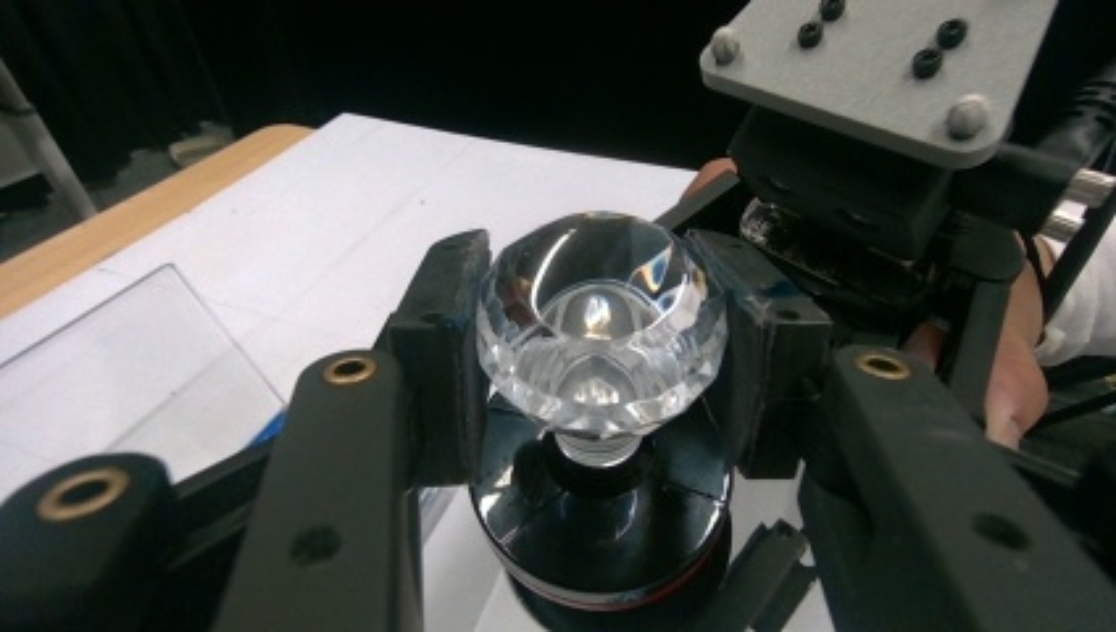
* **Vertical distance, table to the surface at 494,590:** 0.0 cm
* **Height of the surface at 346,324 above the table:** 0.0 cm
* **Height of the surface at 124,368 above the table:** 6.6 cm
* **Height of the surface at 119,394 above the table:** 5.6 cm
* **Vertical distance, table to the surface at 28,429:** 6.7 cm
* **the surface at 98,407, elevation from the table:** 5.7 cm
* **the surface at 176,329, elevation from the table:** 6.8 cm
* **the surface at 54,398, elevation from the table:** 7.1 cm
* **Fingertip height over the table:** 16.3 cm
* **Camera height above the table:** 23.0 cm
